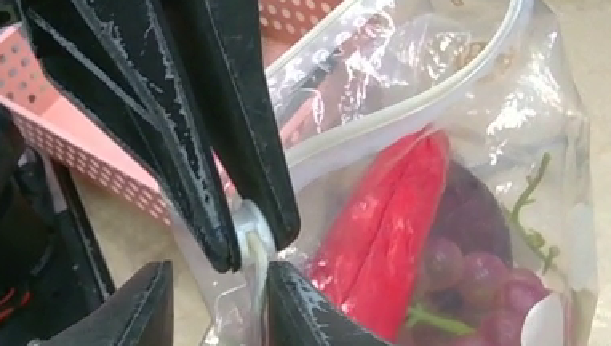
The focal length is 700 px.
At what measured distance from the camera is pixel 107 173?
472 mm

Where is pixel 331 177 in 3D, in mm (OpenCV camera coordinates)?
(7, 1, 193)

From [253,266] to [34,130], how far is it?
0.425 metres

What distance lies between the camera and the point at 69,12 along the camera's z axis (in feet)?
0.504

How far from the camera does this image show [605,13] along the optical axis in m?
0.519

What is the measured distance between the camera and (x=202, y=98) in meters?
0.149

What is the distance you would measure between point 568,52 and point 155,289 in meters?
0.450

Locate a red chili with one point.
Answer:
[399,209]

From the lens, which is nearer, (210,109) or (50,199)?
(210,109)

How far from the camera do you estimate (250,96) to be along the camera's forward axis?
148mm

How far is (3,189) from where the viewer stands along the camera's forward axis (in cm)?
43.0

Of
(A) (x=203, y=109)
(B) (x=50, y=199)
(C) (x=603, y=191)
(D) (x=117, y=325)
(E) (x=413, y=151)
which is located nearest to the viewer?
(D) (x=117, y=325)

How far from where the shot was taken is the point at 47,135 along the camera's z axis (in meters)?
0.502

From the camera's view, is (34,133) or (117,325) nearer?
(117,325)

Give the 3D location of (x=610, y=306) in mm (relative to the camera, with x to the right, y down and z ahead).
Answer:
(154, 67, 381)

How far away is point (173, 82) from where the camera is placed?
14.0cm

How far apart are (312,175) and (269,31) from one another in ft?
1.355
